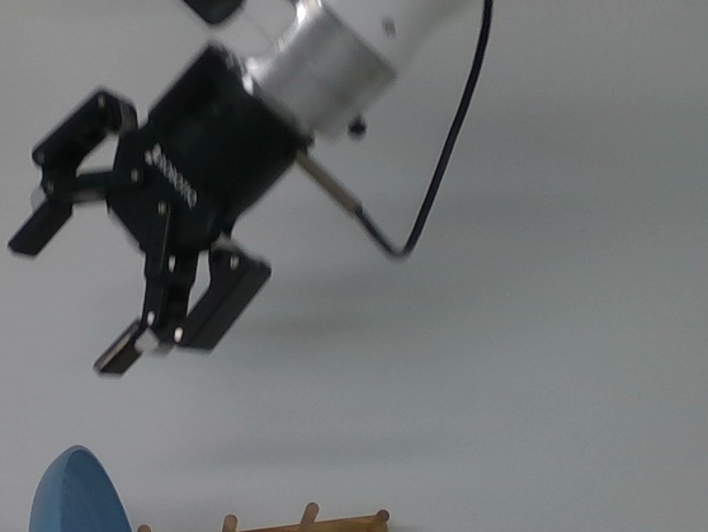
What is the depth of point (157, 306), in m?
0.57
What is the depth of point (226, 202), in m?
0.56
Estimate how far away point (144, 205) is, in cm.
58.5
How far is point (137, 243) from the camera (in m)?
0.59
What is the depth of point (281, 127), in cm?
54.2
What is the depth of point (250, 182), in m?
0.56
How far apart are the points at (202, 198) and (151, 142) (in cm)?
4.5
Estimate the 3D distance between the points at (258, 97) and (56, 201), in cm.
12.6
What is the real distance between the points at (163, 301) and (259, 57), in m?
0.13
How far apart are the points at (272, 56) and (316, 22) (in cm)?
2.5
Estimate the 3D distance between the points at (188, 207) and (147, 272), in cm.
3.9
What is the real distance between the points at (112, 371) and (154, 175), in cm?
10.4
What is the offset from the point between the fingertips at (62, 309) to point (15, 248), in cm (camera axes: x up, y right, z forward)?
3.4, -2.7, 0.7
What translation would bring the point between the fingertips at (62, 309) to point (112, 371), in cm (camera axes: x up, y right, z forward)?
-3.3, 2.9, -2.8
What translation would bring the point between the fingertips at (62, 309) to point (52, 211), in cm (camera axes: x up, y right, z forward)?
5.4, -0.6, 0.1
